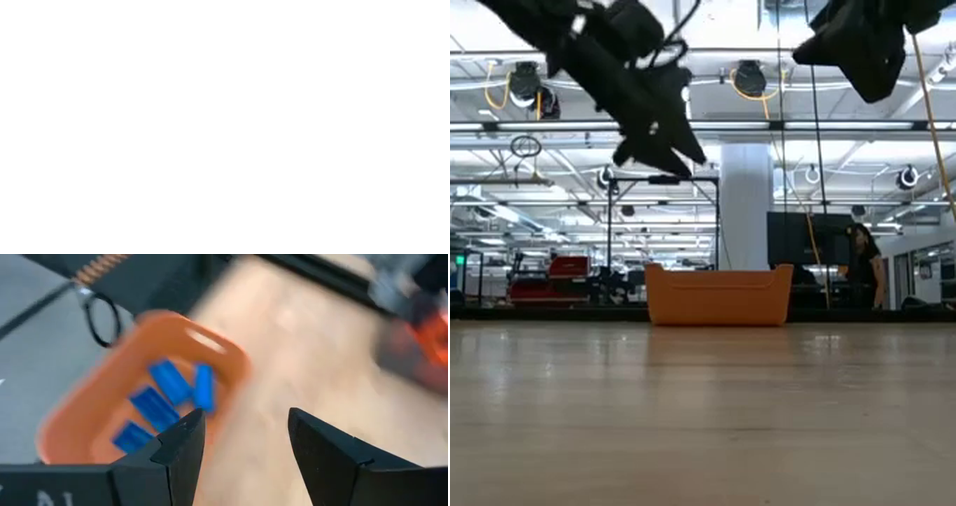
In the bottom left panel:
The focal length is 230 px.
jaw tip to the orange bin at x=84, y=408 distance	19.8 centimeters.
